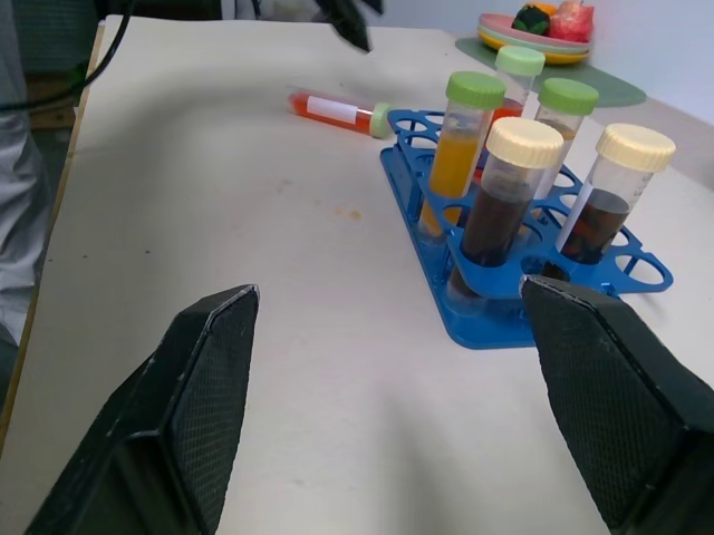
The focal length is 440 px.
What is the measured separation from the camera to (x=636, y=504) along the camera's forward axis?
0.207 feet

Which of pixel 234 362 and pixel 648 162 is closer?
pixel 234 362

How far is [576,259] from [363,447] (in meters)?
0.165

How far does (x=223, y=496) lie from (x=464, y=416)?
17.1 centimetres

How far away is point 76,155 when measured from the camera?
368 mm

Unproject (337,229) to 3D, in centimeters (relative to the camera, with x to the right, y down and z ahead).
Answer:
(-1.0, -2.8, 33.0)

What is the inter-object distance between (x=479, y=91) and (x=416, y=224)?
105 millimetres

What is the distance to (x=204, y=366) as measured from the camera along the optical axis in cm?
6.8

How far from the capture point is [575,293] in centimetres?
8.2

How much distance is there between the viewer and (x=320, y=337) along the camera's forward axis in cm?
25.1

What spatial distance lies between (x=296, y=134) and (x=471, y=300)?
26.4cm

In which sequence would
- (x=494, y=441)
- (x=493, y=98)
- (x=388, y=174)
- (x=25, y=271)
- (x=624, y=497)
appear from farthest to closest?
(x=25, y=271) → (x=388, y=174) → (x=493, y=98) → (x=494, y=441) → (x=624, y=497)

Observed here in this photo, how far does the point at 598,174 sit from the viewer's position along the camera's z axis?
231mm

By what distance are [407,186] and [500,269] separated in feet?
0.429

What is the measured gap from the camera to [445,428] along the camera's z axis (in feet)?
0.702

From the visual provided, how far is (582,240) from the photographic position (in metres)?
0.254

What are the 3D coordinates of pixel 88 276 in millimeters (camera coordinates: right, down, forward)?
(-159, 7, 267)

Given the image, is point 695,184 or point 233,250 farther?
point 695,184

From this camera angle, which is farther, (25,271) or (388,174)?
(25,271)

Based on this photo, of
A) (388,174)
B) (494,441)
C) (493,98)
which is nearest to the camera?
(494,441)

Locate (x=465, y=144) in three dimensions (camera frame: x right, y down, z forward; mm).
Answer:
(73, -77, 278)

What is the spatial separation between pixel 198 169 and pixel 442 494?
11.93 inches

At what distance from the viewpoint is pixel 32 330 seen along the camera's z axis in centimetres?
23.5
